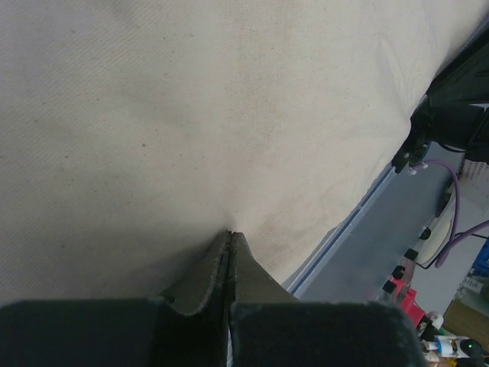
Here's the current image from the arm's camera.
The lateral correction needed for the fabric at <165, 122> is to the left.
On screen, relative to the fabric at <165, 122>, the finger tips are lower.
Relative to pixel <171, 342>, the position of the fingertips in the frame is higher.
